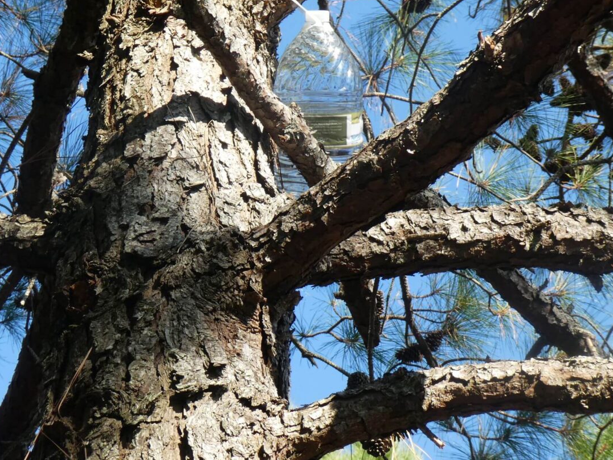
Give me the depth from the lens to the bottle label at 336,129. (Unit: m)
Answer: 1.51
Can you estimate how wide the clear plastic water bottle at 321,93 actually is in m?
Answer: 0.14
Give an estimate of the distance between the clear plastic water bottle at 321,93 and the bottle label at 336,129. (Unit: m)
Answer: 0.18
